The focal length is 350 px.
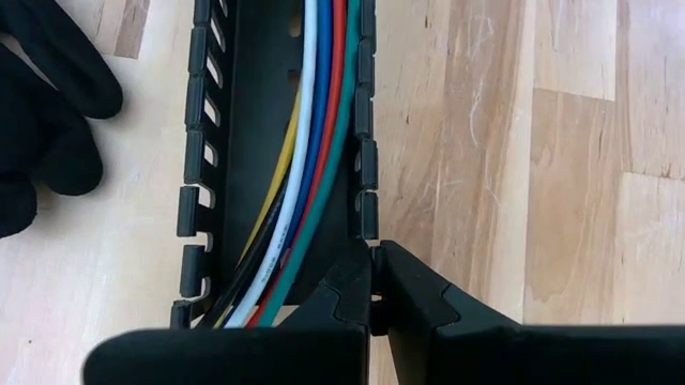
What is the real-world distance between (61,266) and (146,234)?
3.3cm

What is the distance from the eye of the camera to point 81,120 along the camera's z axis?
0.13 meters

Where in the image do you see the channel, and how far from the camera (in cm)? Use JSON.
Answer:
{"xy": [368, 230], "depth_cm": 9.7}

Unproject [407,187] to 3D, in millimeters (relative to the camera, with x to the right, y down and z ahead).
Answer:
(27, -4, 152)

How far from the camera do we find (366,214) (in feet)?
0.32

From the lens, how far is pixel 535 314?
15.3cm

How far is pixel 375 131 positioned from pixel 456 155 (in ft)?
0.13

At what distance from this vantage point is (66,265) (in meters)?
0.13

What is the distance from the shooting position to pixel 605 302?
0.16 meters

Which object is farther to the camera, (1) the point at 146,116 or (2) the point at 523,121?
(2) the point at 523,121

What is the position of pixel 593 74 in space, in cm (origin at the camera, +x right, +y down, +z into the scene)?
(12.3, -6.0, 17.0)

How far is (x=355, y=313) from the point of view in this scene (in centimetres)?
6.1

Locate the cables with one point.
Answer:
[315,139]

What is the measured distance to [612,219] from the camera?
162 mm

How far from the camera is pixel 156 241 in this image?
0.452 feet

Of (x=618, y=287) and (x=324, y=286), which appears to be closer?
(x=324, y=286)

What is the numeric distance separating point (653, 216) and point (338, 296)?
0.18 m

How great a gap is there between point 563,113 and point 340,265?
14.6 centimetres

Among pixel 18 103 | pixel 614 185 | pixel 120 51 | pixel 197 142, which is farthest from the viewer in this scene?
pixel 614 185
